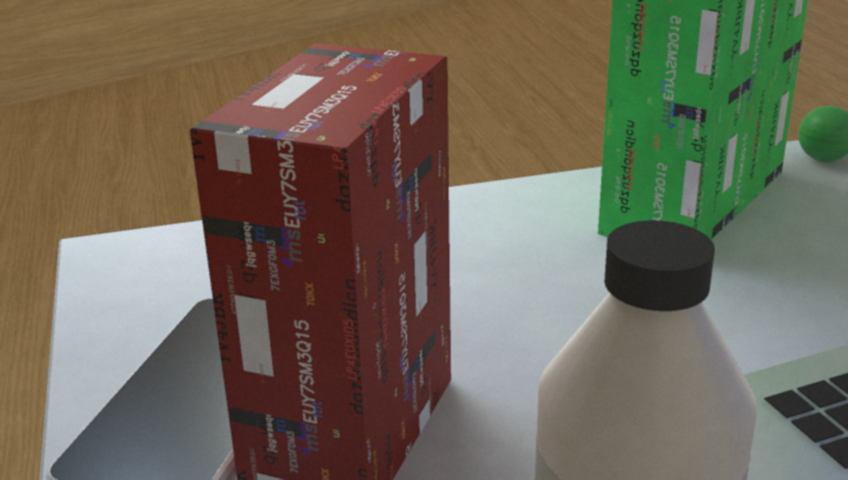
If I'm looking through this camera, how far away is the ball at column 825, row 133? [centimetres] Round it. Depth: 74 cm.
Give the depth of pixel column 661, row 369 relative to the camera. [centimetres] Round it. I'd estimate 30 cm.
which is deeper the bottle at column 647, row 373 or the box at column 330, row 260 The box is the more distant one.
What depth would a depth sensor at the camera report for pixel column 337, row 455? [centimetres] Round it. About 44 cm.
